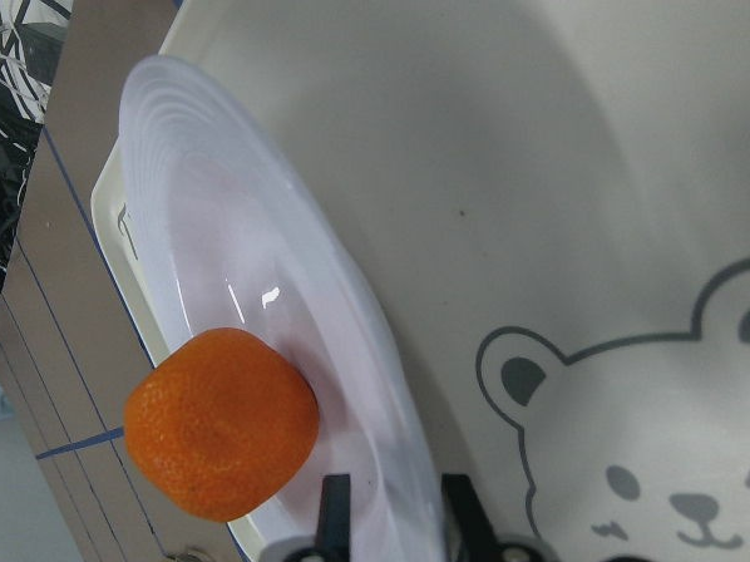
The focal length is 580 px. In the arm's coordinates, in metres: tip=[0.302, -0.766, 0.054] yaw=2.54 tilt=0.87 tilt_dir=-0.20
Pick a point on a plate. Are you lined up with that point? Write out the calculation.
Plate: at (238, 250)
Where the gripper would land if it went straight down: (407, 501)
Error right in the picture: about -0.104 m
Error up in the picture: about 0.046 m
Picture right, in the arm's axes = (cos(yaw), sin(yaw)) = (cos(2.54), sin(2.54)) = (-0.824, 0.566)
Picture up, in the arm's axes = (-sin(yaw), cos(yaw)) = (-0.566, -0.824)
Move = error right * picture right + error up * picture up = -0.104 * (-0.824, 0.566) + 0.046 * (-0.566, -0.824) = (0.060, -0.097) m
Goal = tip + move = (0.302, -0.766) + (0.060, -0.097) = (0.362, -0.863) m
Length of the move = sqrt(0.060^2 + (-0.097)^2) = 0.114 m
Lined up (within 0.02 m)? 0.114 >= 0.02, so no
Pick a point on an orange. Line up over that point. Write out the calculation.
Orange: at (221, 420)
Where the gripper would land if it went straight down: (407, 501)
Error right in the picture: about -0.066 m
Error up in the picture: about 0.003 m
Picture right, in the arm's axes = (cos(yaw), sin(yaw)) = (cos(2.54), sin(2.54)) = (-0.824, 0.566)
Picture up, in the arm's axes = (-sin(yaw), cos(yaw)) = (-0.566, -0.824)
Move = error right * picture right + error up * picture up = -0.066 * (-0.824, 0.566) + 0.003 * (-0.566, -0.824) = (0.053, -0.040) m
Goal = tip + move = (0.302, -0.766) + (0.053, -0.040) = (0.355, -0.806) m
Length of the move = sqrt(0.053^2 + (-0.040)^2) = 0.066 m
Already lined up (within 0.02 m)? 0.066 >= 0.02, so no
